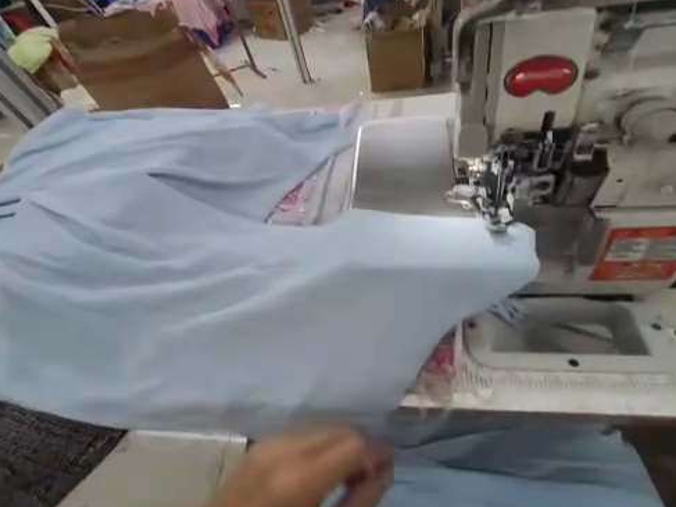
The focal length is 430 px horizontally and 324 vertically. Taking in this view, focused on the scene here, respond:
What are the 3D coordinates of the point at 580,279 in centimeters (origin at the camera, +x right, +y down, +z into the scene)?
(17.0, 2.4, 31.4)

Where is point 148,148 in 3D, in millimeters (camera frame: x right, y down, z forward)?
(-206, -151, 458)

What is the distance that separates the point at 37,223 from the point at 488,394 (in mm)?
445

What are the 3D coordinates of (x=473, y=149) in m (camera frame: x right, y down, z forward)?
(0.074, -0.077, 0.240)

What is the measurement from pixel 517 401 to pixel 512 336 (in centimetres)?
7.4

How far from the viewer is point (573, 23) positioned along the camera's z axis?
19.6 cm

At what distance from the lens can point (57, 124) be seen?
1.802 ft

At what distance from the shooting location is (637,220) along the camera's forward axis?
26.4 cm

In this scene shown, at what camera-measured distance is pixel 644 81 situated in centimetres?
21.2

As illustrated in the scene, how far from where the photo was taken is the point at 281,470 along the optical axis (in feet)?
0.76

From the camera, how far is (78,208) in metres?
0.42

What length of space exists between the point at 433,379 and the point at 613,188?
0.636 feet

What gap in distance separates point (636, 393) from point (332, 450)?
205 millimetres

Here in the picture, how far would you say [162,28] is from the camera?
1.66m

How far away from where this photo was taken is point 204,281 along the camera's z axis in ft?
1.21

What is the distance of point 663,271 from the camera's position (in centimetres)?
29.8
